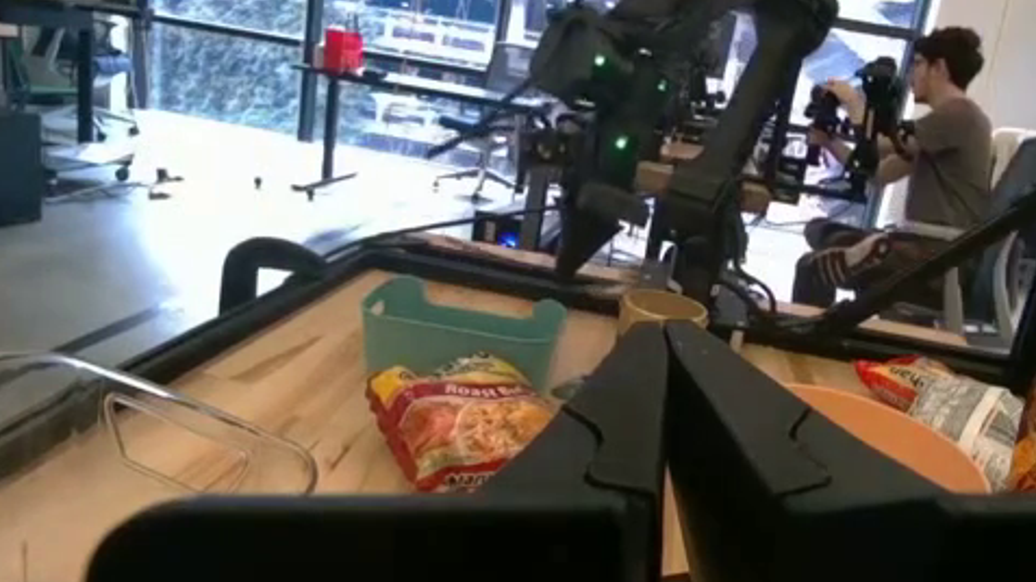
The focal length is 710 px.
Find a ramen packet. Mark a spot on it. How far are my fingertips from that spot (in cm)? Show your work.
Where the fingertips would meet: at (671, 355), depth ≈ 11.0 cm
Ramen packet: at (463, 415), depth ≈ 42.2 cm
Ahead = object depth - fingertip depth = 42.2 - 11.0 = 31.2 cm
Right of the fingertips ≈ -9.5 cm
Down from the fingertips ≈ 9.1 cm
Distance = √(ahead² + right² + down²) = √(31.2² + (-9.5)² + 9.1²) = 33.9 cm
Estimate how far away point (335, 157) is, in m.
4.493
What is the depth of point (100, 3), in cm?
363.3
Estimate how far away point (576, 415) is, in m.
0.073
